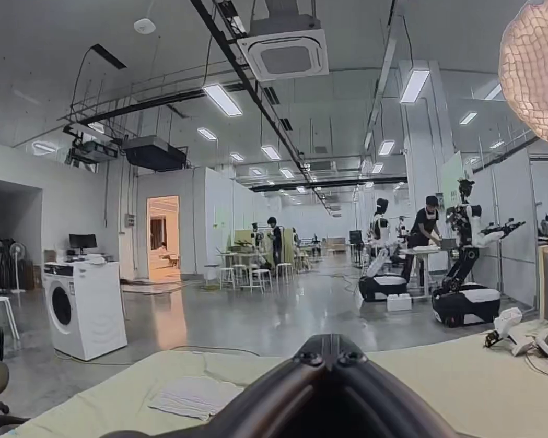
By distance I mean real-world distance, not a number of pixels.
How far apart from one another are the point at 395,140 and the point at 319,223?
3.239m

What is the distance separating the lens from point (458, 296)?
242.9cm

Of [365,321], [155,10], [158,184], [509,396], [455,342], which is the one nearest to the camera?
[509,396]

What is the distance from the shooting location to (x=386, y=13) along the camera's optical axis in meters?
4.529

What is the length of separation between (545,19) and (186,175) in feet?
26.438

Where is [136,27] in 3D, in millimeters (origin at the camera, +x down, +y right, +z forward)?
(-2031, -1614, 2622)

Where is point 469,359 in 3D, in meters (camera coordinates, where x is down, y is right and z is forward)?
(0.561, 0.723, 0.882)

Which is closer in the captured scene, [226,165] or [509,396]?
[509,396]

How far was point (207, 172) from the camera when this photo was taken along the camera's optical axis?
770.1 cm

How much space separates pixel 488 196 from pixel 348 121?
20.788ft

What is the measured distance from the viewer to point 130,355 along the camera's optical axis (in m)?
2.424

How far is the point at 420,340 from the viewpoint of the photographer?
2.335 m

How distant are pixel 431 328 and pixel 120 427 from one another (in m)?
2.859

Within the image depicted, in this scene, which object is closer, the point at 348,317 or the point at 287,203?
the point at 348,317

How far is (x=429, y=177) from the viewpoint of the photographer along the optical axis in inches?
233.70

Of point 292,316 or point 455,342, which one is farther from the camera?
point 292,316

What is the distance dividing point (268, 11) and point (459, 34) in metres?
4.087

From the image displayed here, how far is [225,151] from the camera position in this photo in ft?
29.827

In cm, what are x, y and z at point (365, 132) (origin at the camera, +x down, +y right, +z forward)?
(-280.9, 286.8, 891.2)

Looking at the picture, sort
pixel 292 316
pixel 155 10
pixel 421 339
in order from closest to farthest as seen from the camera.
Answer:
1. pixel 421 339
2. pixel 292 316
3. pixel 155 10

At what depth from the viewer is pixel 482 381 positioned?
704 mm

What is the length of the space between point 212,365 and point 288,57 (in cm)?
348.4

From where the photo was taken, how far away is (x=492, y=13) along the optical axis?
3.749 m
